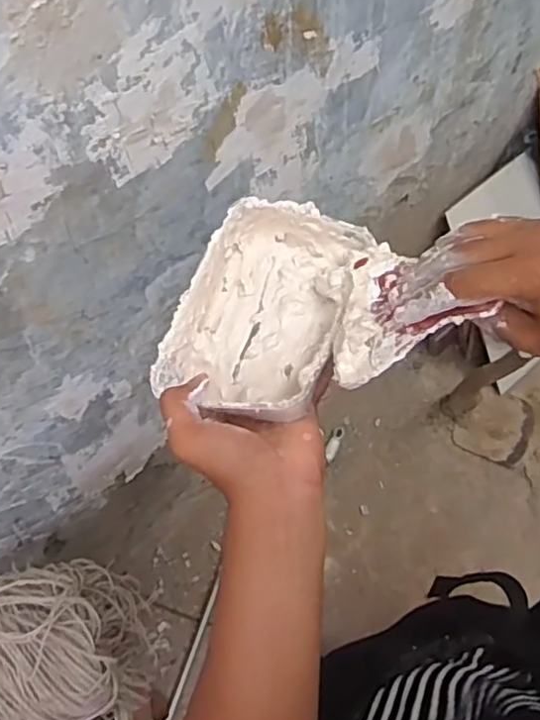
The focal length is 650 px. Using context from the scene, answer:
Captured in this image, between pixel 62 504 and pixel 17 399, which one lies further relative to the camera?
pixel 62 504

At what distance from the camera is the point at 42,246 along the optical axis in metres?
0.578

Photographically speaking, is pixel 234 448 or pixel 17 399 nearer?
pixel 234 448

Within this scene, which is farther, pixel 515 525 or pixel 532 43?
pixel 515 525

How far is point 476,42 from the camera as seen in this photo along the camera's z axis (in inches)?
36.80

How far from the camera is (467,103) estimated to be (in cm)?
105.8

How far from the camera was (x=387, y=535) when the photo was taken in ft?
4.965

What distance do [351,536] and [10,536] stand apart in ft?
2.713

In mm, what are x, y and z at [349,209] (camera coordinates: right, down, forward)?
(121, -229, 988)

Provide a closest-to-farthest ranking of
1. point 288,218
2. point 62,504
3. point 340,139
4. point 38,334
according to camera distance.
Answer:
point 288,218, point 38,334, point 340,139, point 62,504

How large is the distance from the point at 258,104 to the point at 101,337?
30.5 centimetres

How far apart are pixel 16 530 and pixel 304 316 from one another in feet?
2.086

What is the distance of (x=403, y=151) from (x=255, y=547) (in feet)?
2.568

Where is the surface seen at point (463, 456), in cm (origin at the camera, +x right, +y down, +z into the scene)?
(47.5, 23.6, 158.0)

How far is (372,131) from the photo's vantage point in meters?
0.894

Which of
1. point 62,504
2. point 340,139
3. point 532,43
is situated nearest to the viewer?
point 340,139

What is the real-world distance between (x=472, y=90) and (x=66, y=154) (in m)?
0.761

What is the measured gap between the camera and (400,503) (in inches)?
60.80

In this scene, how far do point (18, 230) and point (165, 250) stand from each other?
19.9cm

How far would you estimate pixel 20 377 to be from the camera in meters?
0.686

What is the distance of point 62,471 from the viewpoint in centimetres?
90.4

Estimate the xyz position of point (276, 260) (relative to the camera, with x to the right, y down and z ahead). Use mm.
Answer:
(6, -78, 511)

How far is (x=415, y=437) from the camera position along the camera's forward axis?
1.606 metres
